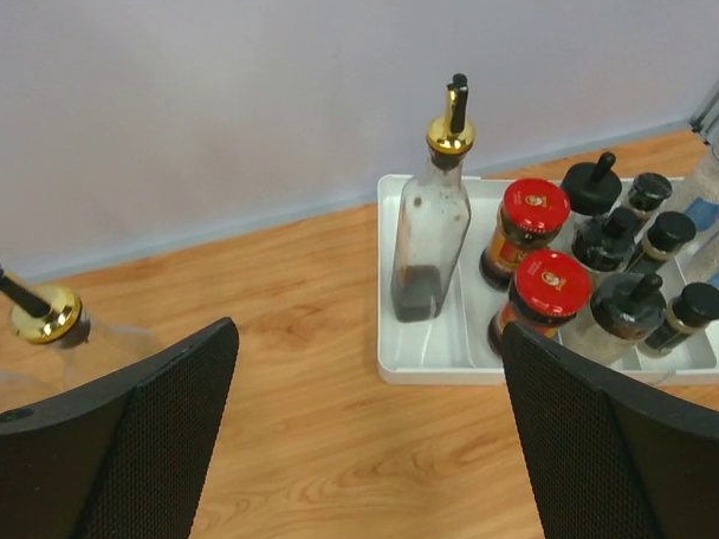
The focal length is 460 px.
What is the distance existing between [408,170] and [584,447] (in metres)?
0.585

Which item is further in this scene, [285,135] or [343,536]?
[285,135]

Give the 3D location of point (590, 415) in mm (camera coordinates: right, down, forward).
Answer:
(46, 29, 89)

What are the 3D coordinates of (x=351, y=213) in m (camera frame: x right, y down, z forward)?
(-0.010, -0.076, 0.628)

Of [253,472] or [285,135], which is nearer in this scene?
[253,472]

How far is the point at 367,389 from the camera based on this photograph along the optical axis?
1.634 feet

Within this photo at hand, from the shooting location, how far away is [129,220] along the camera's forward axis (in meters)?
0.570

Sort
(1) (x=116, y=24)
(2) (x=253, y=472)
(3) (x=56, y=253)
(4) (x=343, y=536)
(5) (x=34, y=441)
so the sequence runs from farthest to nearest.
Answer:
1. (3) (x=56, y=253)
2. (2) (x=253, y=472)
3. (4) (x=343, y=536)
4. (1) (x=116, y=24)
5. (5) (x=34, y=441)

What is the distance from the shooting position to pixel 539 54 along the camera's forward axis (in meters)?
0.547

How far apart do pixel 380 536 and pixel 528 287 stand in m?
0.266

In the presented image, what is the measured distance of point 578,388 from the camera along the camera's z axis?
9.4 centimetres

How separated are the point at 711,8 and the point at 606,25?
15.6cm

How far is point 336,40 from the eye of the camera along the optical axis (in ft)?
1.503

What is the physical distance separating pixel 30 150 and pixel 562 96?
0.631m

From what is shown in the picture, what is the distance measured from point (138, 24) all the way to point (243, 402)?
36.9 centimetres

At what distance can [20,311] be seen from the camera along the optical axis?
249 millimetres

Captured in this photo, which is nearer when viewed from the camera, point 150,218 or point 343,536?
point 343,536

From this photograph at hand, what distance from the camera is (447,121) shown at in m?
0.321

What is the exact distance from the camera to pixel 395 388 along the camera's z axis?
0.498 m

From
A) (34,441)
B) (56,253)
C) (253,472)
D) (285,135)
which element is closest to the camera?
(34,441)

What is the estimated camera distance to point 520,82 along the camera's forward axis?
0.574 m

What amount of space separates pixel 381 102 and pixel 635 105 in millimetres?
418

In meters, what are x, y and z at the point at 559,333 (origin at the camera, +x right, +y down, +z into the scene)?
(0.223, 0.072, 0.505)
